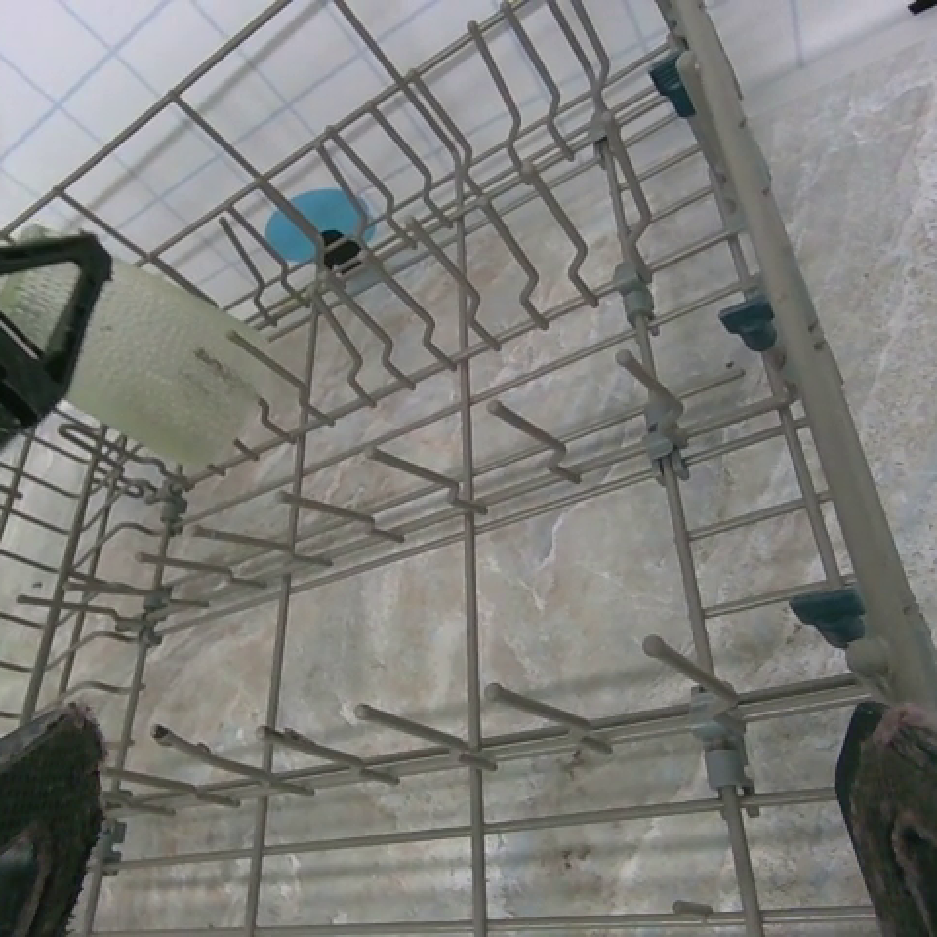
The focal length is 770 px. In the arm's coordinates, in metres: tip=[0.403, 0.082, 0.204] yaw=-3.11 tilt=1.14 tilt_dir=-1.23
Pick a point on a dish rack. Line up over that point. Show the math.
Dish rack: pixel (567, 326)
Where the gripper would land: (829, 880)
Gap right in the image ≈ -0.060 m
Gap up in the image ≈ 0.254 m
Image right, in the arm's axes = (cos(yaw), sin(yaw)) = (cos(-3.11), sin(-3.11)) = (-1.000, -0.032)
Image up, in the arm's axes = (-sin(yaw), cos(yaw)) = (0.032, -1.000)
Move = gap right × image right + gap up × image up = -0.060 × (-1.000, -0.032) + 0.254 × (0.032, -1.000) = (0.068, -0.252) m
Target = tip + move = (0.403, 0.082) + (0.068, -0.252) = (0.471, -0.170) m
Length of the move = √(0.068² + (-0.252)²) = 0.261 m
Lined up already (within 0.02 m)? 0.261 ≥ 0.02, so no
